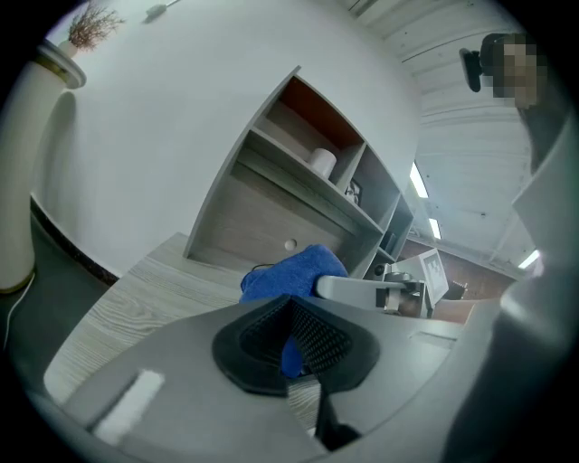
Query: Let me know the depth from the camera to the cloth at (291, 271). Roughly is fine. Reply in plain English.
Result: 14cm, roughly.
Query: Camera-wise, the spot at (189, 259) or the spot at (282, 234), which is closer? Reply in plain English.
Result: the spot at (189, 259)
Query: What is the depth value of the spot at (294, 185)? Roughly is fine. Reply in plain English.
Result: Approximately 45cm.
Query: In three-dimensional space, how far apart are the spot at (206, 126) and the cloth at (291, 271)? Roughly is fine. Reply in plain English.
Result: About 51cm.
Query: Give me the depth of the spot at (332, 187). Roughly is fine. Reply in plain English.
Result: The depth is 37cm.
